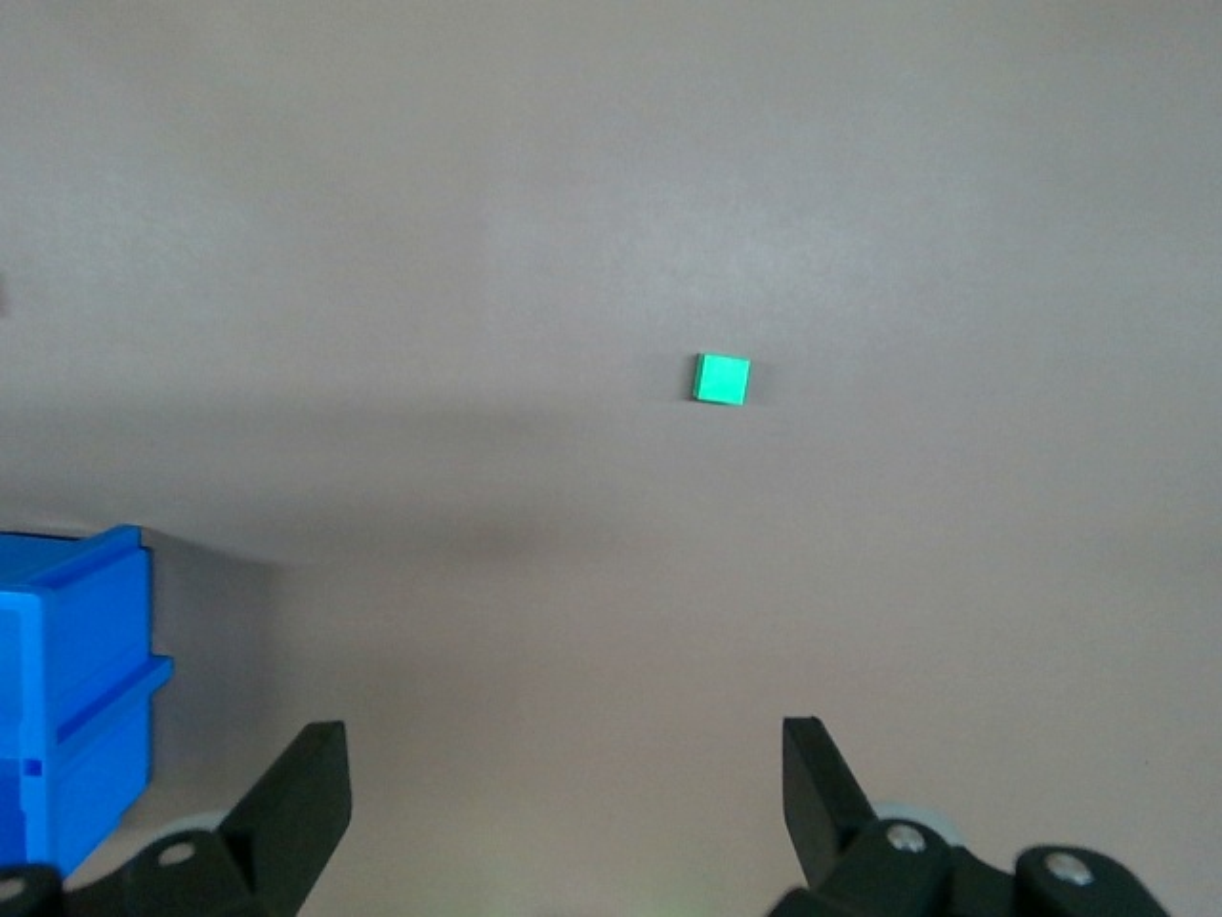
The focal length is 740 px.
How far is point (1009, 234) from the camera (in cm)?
58.4
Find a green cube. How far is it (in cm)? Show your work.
Pixel: (722, 373)
Edges: (695, 375), (748, 383)
Apparent size = √((748 - 695)² + (383 - 375)²) = 54 px
Real size ≈ 4.1 cm
Distance from the camera = focal length · real size / apparent size = 740 · 4.1 / 54 = 56.2 cm
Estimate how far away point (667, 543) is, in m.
0.63
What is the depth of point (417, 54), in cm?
55.6
